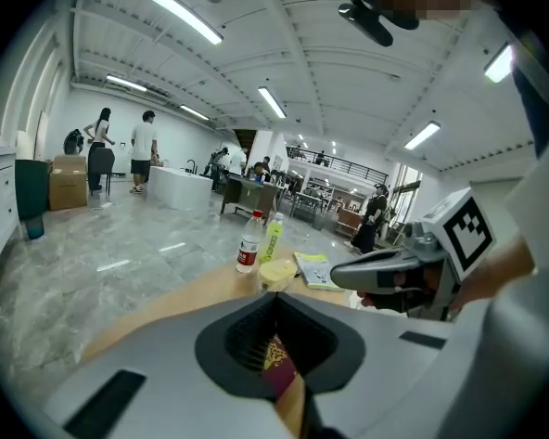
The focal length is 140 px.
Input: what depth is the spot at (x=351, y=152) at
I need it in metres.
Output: 5.011 m
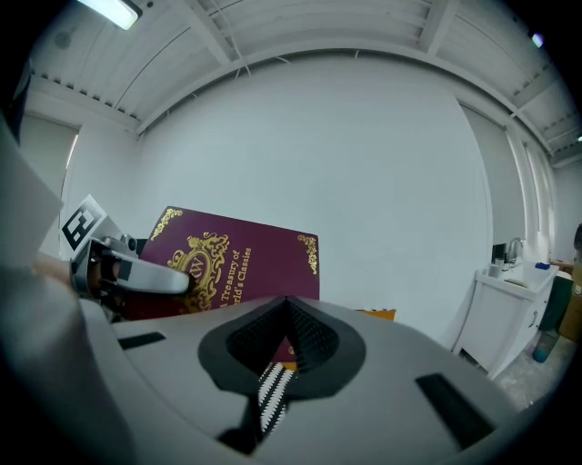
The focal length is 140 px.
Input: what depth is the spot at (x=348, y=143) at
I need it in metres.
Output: 0.703 m
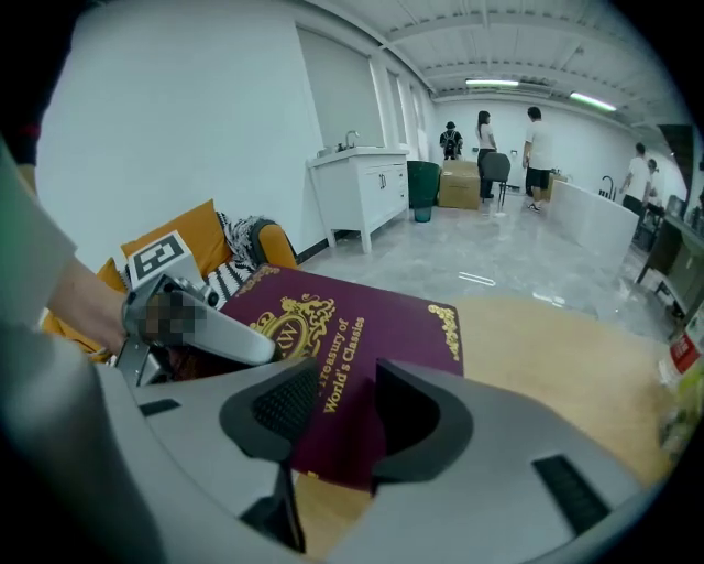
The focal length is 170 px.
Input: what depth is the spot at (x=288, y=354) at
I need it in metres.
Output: 0.118 m
